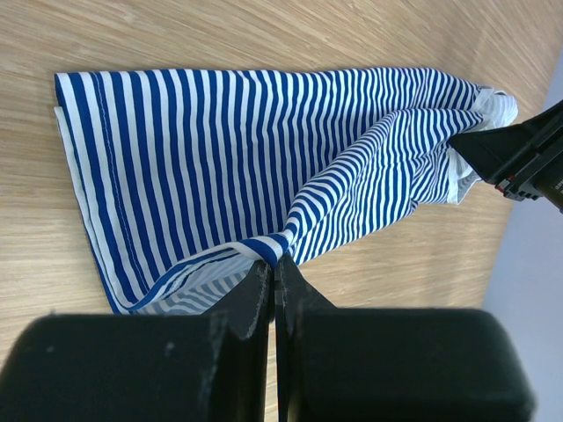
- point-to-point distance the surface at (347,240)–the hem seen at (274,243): 0.18 m
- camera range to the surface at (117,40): 0.18 m
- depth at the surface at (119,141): 0.19 m
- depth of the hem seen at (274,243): 0.14 m
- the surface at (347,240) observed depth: 0.31 m
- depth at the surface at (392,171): 0.34 m
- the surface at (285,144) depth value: 0.27 m
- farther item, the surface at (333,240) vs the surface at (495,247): the surface at (495,247)
